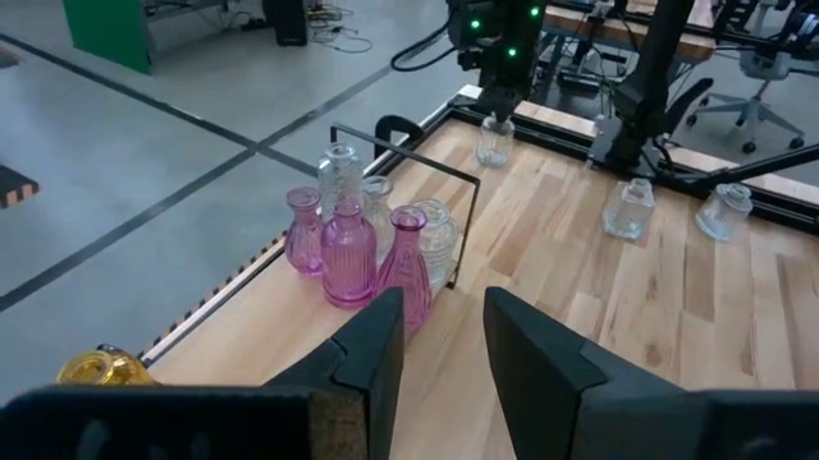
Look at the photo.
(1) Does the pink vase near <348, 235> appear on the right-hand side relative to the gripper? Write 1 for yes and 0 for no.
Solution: 0
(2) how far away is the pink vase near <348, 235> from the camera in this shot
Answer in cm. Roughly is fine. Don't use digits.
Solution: Forty-three centimetres
